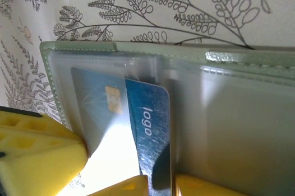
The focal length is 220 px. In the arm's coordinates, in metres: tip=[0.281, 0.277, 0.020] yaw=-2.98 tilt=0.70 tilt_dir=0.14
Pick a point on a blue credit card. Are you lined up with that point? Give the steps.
Blue credit card: at (146, 116)
Where the gripper would land if it went straight down: (162, 183)
Offset right in the picture ≈ -0.007 m
Offset up in the picture ≈ 0.031 m
Picture right, in the arm's axes = (cos(yaw), sin(yaw)) = (cos(-2.98), sin(-2.98)) = (-0.987, -0.161)
Picture up, in the arm's axes = (-sin(yaw), cos(yaw)) = (0.161, -0.987)
Move = offset right × picture right + offset up × picture up = -0.007 × (-0.987, -0.161) + 0.031 × (0.161, -0.987) = (0.012, -0.029) m
Target = tip + move = (0.281, 0.277) + (0.012, -0.029) = (0.293, 0.248) m
Distance to move = √(0.012² + (-0.029)²) = 0.031 m
Lined up (within 0.02 m)? 0.031 ≥ 0.02, so no
